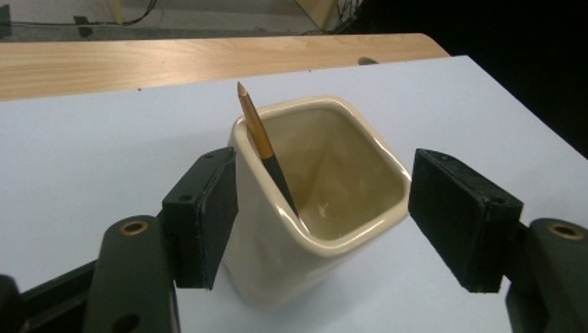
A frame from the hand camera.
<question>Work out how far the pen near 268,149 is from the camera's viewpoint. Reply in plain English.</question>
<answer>In camera coordinates, the pen near 268,149 has a depth of 5.9 inches.</answer>
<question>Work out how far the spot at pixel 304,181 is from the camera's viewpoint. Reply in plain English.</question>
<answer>In camera coordinates, the spot at pixel 304,181 has a depth of 9.0 inches.</answer>
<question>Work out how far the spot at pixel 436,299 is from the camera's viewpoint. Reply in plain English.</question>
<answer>In camera coordinates, the spot at pixel 436,299 has a depth of 9.8 inches.</answer>
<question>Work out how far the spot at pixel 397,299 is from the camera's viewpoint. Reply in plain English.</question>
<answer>In camera coordinates, the spot at pixel 397,299 has a depth of 9.3 inches.</answer>
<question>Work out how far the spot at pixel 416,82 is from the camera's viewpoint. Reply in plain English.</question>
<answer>In camera coordinates, the spot at pixel 416,82 has a depth of 18.2 inches.</answer>
